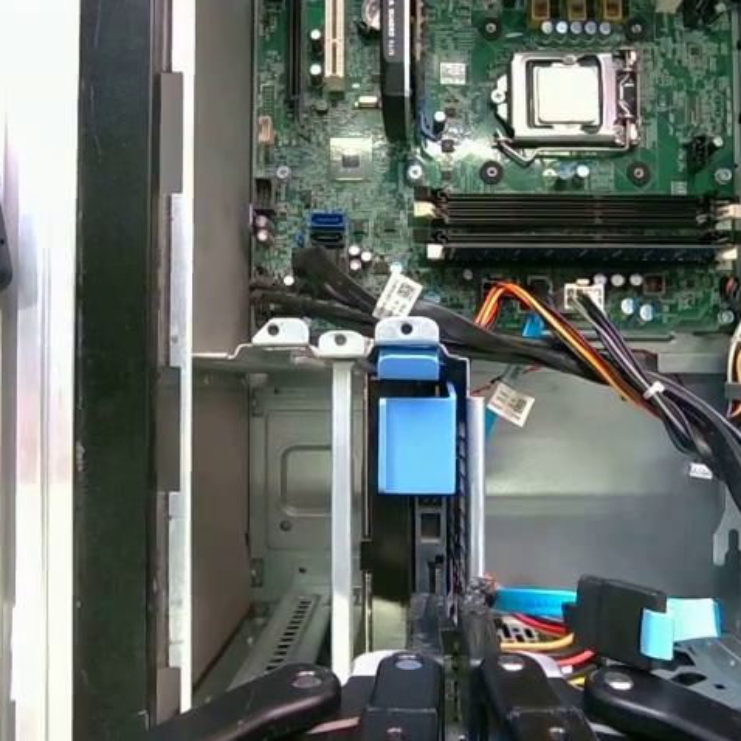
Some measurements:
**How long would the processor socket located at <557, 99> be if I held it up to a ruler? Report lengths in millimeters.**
Roughly 74 mm.

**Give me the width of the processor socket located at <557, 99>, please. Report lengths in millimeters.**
Roughly 49 mm.

